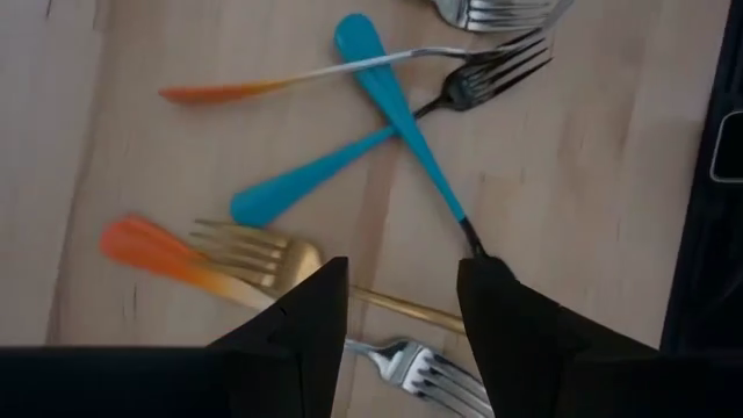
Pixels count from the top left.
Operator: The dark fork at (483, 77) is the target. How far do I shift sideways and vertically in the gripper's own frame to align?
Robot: Right: 0.048 m, then up: 0.055 m
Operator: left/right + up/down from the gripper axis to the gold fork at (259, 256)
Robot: Left: 0.065 m, then down: 0.025 m
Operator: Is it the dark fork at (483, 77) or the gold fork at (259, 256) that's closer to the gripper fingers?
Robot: The gold fork
